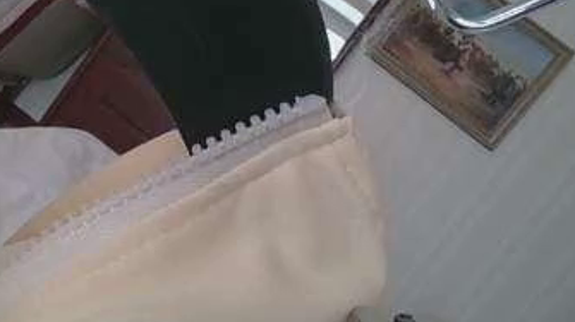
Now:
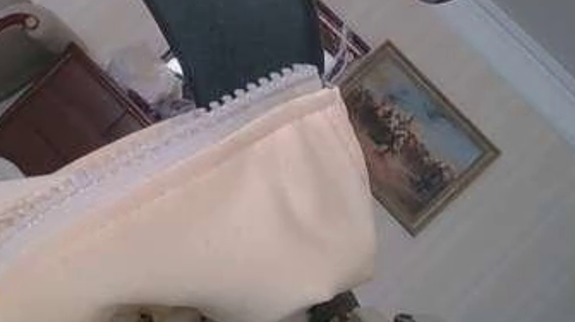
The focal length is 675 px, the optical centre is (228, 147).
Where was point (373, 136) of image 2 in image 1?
[437, 55]
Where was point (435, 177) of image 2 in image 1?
[507, 87]
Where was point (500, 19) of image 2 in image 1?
out of view
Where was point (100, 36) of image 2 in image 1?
out of view
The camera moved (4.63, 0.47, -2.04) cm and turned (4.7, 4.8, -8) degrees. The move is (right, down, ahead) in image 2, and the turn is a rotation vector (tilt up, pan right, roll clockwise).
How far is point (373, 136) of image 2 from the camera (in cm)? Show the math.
Same point in image 1: (437, 55)
Lens distortion: small
Corrected for the turn = (437, 55) rotated by (-4.7, -4.8, 8) degrees = (382, 137)
Disparity in x = 382 - 373 = 9 px, too small to triangulate
Depth by eye ≈ 343.5 cm
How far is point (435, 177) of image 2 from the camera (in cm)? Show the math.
Same point in image 1: (507, 87)
Lens distortion: small
Corrected for the turn = (507, 87) rotated by (-4.7, -4.8, 8) degrees = (444, 178)
Disparity in x = 444 - 435 = 9 px, too small to triangulate
Depth by eye ≈ 342.3 cm
